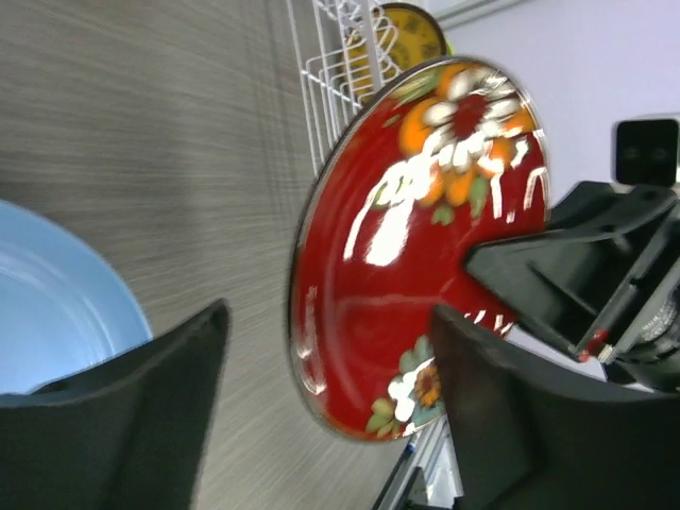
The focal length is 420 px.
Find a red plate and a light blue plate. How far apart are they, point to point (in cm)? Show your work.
Red plate: pixel (436, 172), depth ≈ 16.5 cm
Light blue plate: pixel (71, 316), depth ≈ 20.7 cm
Difference across the image ≈ 18.4 cm
Depth difference = 20.7 - 16.5 = 4.2 cm
Distance = sqrt(difference across the image^2 + depth difference^2) = sqrt(18.4^2 + 4.2^2) = 18.9 cm
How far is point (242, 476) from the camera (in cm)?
31.9
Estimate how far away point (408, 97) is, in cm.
13.9
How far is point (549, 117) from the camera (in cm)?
70.7
